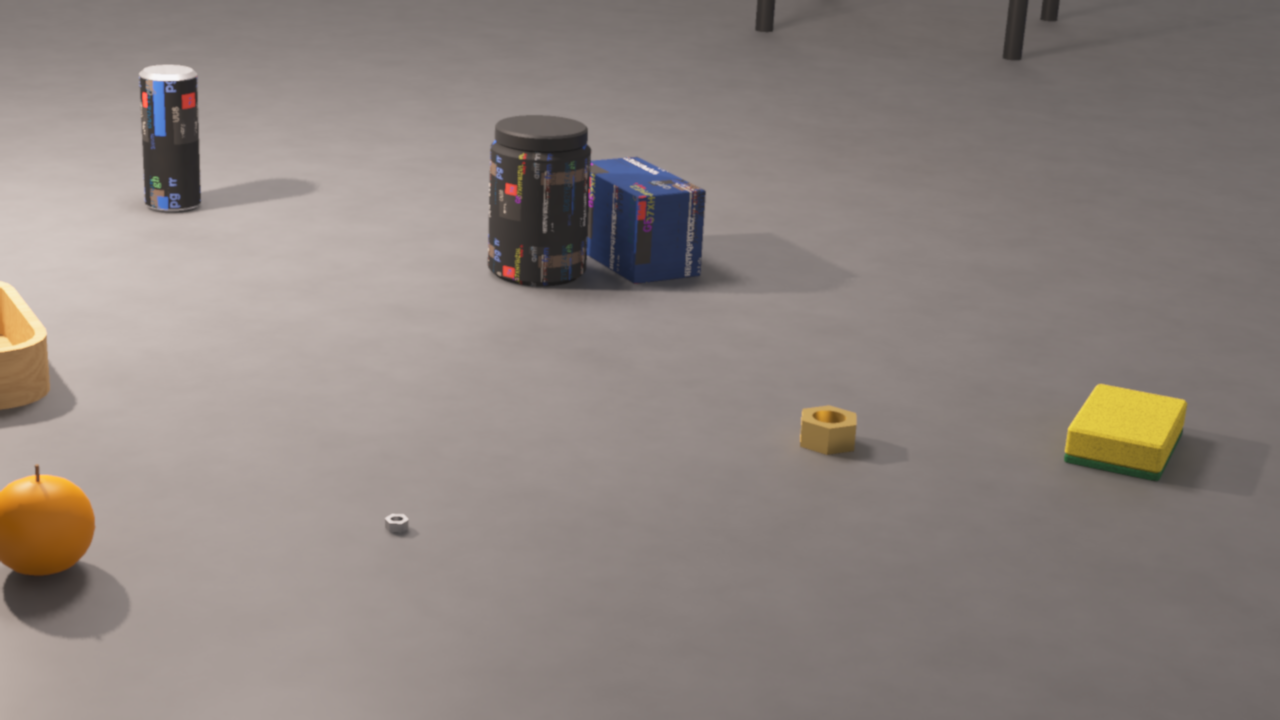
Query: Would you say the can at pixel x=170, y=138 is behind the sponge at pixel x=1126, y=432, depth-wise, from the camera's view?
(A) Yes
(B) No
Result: (A)
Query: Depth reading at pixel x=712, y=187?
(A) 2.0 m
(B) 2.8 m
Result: (A)
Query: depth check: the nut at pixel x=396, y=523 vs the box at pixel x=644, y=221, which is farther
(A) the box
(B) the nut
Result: (A)
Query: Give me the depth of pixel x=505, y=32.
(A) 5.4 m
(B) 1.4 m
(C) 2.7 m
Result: (C)
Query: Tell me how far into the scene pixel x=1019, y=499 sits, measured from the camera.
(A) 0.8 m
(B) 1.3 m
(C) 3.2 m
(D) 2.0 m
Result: (B)
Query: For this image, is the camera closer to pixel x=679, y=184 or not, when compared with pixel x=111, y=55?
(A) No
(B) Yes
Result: (B)
